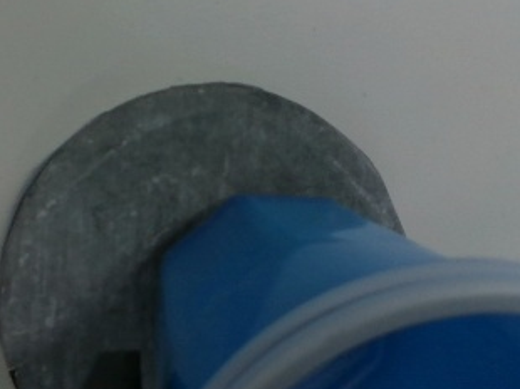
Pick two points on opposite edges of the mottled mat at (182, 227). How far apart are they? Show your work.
True size ≈ 8.1 cm
Opposite edges: (8, 367), (319, 118)
Size in pixels = sqrt((319 - 8)^2 + (367 - 118)^2) = 398 px
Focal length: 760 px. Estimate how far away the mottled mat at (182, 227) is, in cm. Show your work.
Depth = focal length * true size / size in pixels = 760 * 8.1 / 398 = 15.5 cm
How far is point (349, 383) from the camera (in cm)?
16.3
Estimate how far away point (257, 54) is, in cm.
15.1
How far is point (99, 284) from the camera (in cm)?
15.4
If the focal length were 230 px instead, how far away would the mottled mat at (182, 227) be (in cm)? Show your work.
Depth = focal length * true size / size in pixels = 230 * 8.1 / 398 = 4.7 cm
